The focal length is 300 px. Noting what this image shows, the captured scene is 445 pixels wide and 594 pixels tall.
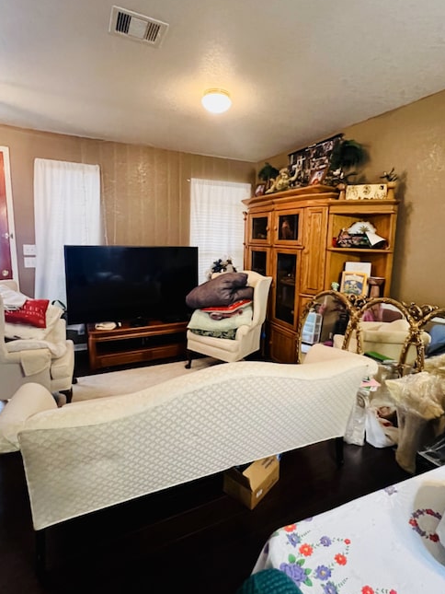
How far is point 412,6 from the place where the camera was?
3.99 feet

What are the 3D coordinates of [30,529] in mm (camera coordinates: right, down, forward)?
(-841, 1025, 1453)

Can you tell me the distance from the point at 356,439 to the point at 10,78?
3396 mm

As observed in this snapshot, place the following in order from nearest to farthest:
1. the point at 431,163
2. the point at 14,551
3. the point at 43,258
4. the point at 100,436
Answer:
the point at 100,436, the point at 14,551, the point at 431,163, the point at 43,258

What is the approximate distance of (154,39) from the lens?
5.14 feet

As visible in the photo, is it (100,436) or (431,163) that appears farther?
(431,163)

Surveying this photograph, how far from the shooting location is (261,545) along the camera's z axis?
1.34 m

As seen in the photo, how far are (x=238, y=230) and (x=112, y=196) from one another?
1.64 metres

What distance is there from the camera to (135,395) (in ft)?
3.66

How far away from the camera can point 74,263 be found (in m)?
3.18

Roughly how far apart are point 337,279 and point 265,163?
81.1 inches

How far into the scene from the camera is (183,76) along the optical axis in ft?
6.30

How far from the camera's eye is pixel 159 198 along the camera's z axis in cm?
370

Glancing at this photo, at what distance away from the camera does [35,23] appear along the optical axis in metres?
1.52

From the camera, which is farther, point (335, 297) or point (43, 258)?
point (43, 258)

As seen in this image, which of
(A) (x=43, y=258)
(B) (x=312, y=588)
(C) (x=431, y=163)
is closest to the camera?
(B) (x=312, y=588)

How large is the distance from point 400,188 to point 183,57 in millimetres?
1801

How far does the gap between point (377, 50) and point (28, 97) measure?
2.55 meters

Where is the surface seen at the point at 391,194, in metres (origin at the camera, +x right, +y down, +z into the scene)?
(1.31, -0.79, 2.20)

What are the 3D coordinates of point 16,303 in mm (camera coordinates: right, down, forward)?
(-1685, 40, 2611)

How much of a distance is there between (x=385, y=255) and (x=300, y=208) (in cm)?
88

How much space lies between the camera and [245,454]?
1.37 metres
